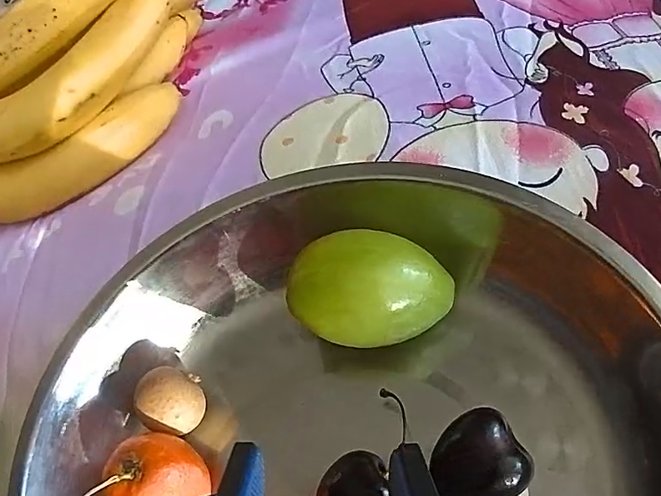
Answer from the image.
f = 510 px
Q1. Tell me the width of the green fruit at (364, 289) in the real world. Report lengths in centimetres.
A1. Around 3.8 centimetres across.

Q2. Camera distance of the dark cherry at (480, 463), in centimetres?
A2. Its depth is about 13.3 centimetres.

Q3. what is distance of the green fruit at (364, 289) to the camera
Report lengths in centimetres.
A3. The camera is 15.7 centimetres from the green fruit at (364, 289).

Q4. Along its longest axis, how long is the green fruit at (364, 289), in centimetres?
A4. I'd put the green fruit at (364, 289) at 5.5 centimetres.

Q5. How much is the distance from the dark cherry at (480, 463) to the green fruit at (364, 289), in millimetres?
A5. Straight line: 62 millimetres.

